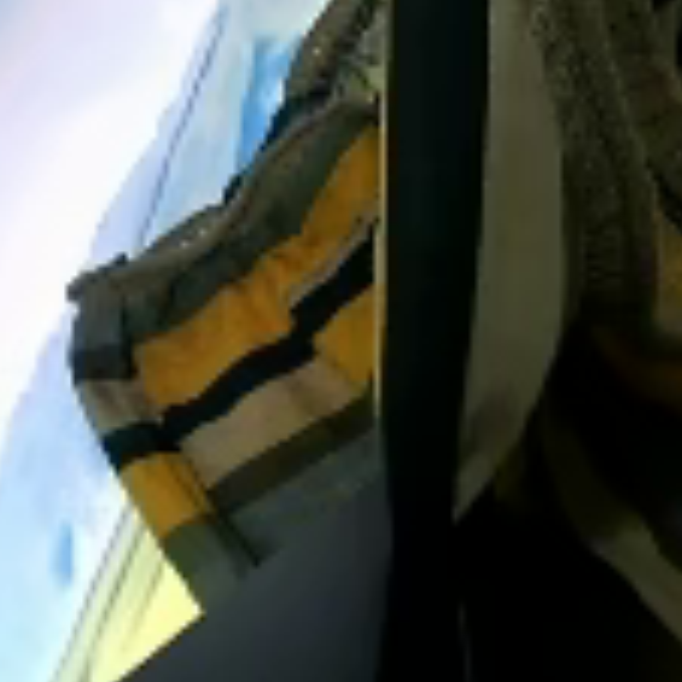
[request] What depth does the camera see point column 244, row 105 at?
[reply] Close to 23.5 in.
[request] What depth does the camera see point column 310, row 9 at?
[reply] Close to 23.9 in.
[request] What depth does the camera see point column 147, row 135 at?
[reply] Close to 23.8 in.
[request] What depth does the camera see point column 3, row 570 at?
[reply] Close to 21.6 in.
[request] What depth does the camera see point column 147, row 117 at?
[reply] Close to 23.9 in.
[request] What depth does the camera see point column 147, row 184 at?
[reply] Close to 23.4 in.
